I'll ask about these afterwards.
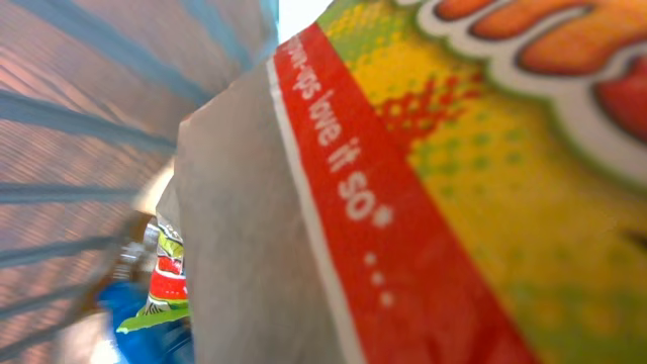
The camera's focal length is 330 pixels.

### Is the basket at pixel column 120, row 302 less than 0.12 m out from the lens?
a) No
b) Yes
a

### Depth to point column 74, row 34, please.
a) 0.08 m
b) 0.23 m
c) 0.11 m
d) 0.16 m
c

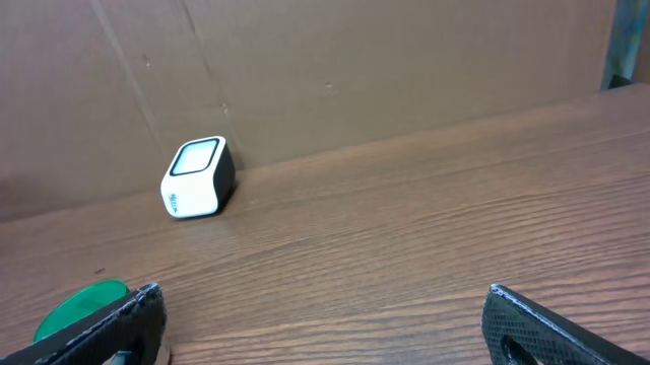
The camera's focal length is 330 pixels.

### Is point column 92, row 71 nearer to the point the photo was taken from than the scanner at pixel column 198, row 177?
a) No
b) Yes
a

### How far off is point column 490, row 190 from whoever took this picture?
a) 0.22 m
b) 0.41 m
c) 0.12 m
b

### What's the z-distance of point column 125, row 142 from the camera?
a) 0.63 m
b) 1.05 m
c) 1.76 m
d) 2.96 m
a

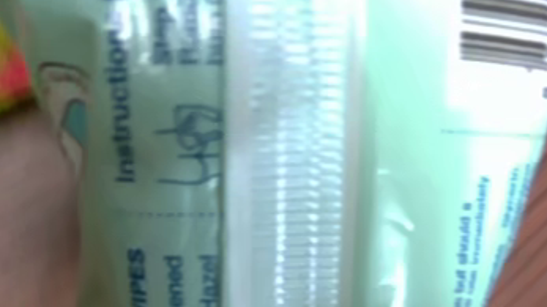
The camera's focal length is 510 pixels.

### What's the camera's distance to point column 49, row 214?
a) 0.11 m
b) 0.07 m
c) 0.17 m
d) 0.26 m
c

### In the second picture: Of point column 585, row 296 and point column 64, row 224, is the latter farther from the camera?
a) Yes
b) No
a

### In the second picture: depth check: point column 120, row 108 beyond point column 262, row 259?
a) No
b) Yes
b

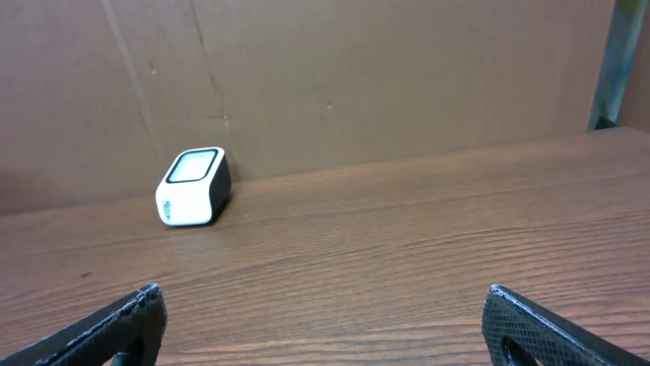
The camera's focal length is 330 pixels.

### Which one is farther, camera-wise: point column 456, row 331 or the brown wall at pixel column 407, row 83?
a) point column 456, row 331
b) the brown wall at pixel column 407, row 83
b

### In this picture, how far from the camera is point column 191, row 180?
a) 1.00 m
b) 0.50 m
b

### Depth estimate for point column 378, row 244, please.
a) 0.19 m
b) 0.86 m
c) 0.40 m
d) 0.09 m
c

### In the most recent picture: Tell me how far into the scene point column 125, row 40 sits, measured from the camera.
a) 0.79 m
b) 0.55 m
b

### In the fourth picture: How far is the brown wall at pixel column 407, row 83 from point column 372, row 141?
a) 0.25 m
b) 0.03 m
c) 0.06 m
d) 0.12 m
d

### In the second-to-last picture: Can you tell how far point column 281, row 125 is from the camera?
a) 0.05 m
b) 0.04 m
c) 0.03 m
a

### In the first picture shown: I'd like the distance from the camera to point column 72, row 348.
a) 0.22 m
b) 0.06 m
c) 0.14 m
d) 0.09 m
a

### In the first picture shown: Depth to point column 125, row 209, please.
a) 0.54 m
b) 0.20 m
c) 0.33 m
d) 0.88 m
b

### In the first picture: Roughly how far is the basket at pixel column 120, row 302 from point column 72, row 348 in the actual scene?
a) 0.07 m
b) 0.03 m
a

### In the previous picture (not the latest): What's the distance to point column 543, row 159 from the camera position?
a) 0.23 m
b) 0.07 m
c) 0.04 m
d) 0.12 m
a

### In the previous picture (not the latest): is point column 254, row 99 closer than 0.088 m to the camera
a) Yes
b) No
a

